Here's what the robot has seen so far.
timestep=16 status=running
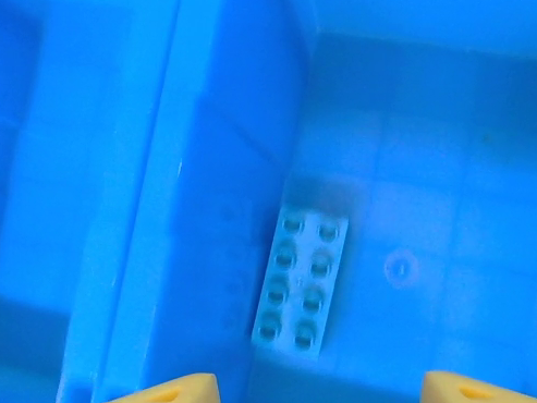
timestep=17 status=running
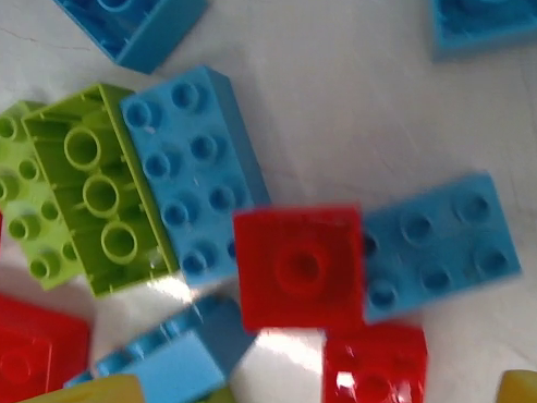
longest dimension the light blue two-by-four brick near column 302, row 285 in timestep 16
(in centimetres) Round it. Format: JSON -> {"answer_cm": 6}
